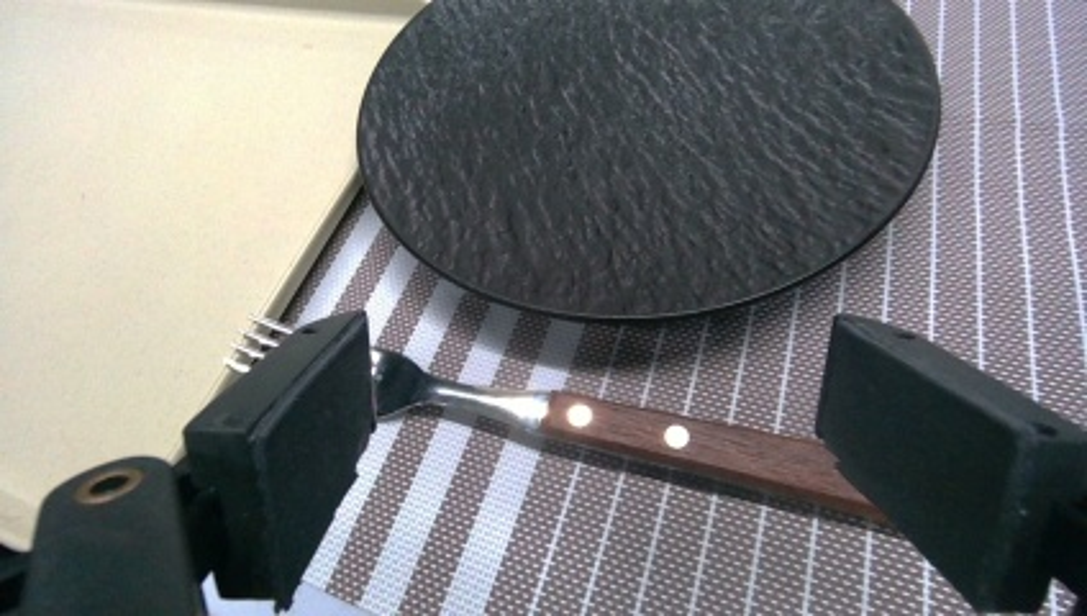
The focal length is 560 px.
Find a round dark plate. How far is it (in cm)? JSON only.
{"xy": [642, 142], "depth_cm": 20.8}
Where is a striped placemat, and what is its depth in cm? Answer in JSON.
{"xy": [1001, 257], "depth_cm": 18.1}
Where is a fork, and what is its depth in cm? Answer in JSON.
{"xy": [616, 427], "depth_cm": 15.7}
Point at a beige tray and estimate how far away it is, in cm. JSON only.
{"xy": [142, 193], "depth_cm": 25.1}
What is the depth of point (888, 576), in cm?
14.2
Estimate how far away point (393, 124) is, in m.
0.22
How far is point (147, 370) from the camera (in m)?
0.20
